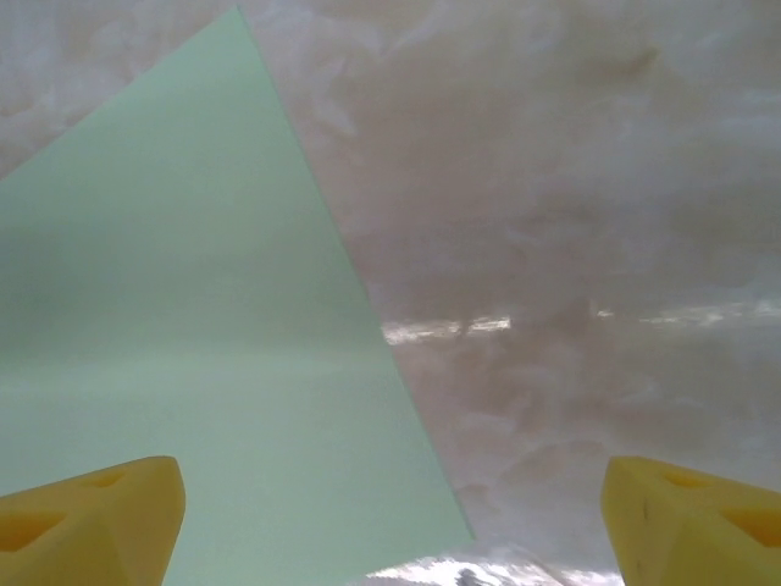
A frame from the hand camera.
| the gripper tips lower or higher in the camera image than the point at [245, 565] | Higher. |
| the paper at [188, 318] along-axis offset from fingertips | 79 millimeters. |
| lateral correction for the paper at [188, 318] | Left. |
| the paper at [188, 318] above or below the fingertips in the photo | Above. |
